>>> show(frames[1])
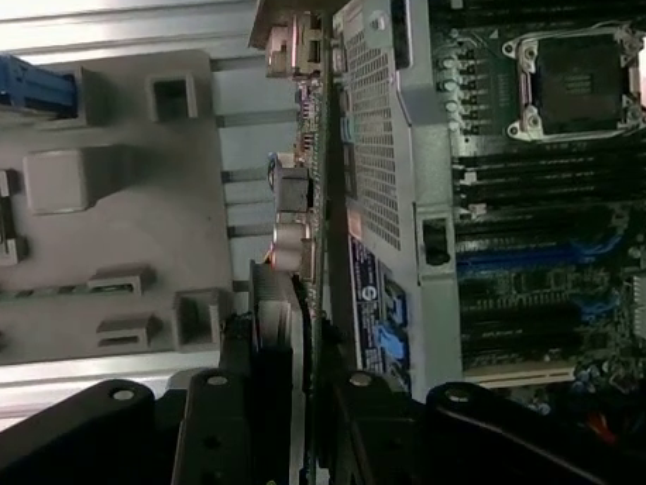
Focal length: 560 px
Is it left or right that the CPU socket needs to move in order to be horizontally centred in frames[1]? left
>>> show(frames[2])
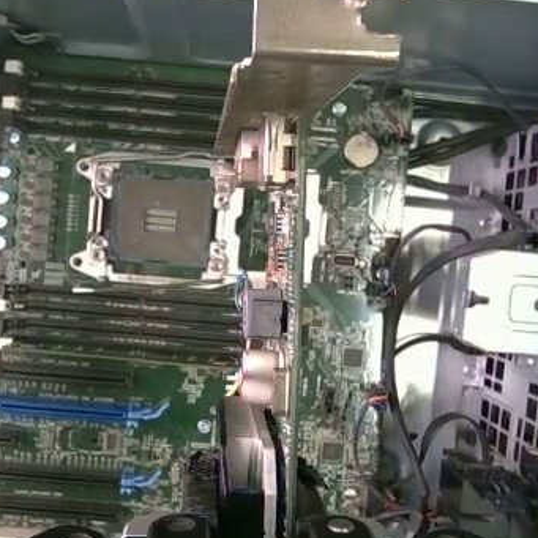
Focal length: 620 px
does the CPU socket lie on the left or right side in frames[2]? left
